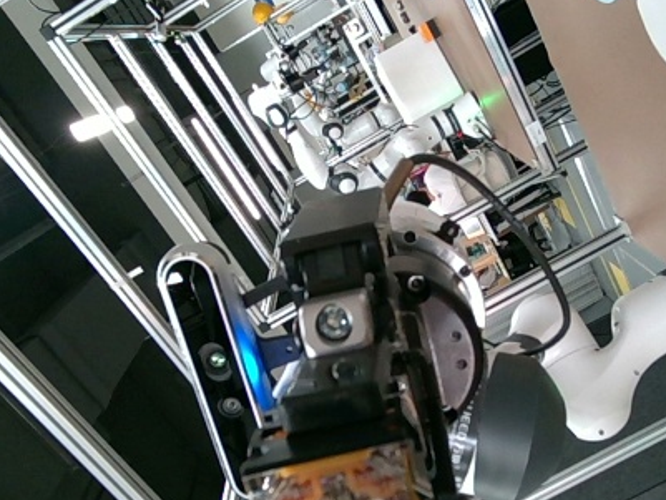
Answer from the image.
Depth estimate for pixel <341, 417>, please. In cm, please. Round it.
14

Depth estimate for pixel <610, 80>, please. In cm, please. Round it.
120

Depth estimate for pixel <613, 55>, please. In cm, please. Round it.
113

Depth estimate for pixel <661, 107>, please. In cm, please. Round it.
104

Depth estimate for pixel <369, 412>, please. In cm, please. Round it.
14

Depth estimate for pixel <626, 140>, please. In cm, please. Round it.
127

